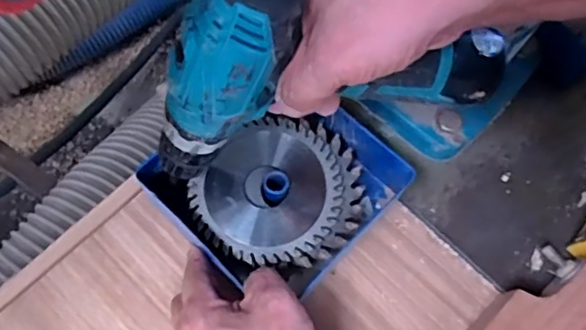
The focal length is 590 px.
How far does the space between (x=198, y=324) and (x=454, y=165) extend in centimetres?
25.3

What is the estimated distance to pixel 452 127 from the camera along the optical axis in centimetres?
46.6

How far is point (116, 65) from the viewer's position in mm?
1320

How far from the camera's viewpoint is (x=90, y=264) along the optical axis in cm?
45.1

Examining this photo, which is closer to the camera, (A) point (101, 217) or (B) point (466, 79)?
(B) point (466, 79)

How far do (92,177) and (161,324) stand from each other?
193mm

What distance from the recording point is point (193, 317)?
1.224 ft

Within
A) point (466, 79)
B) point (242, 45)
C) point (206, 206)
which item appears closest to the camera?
point (242, 45)

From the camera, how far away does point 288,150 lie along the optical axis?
456 millimetres

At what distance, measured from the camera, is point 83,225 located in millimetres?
451

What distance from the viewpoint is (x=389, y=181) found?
0.476m

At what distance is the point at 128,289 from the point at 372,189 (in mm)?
208

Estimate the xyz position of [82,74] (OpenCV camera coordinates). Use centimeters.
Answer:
(-47.2, -20.2, 131.0)

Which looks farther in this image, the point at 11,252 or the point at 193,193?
the point at 11,252

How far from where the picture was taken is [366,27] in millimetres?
282

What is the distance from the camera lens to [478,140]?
503 mm

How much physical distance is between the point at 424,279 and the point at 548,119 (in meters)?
0.191

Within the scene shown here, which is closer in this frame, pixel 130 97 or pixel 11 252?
pixel 11 252

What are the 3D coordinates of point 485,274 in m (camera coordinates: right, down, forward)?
(0.153, 0.087, 0.466)

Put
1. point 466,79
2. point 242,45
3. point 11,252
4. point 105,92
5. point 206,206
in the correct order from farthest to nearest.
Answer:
point 105,92 > point 11,252 > point 206,206 > point 466,79 > point 242,45

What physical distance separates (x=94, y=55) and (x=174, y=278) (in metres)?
0.999

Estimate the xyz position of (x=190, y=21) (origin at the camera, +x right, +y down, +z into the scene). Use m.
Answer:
(-0.052, -0.074, 0.300)

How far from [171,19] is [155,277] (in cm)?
103.9
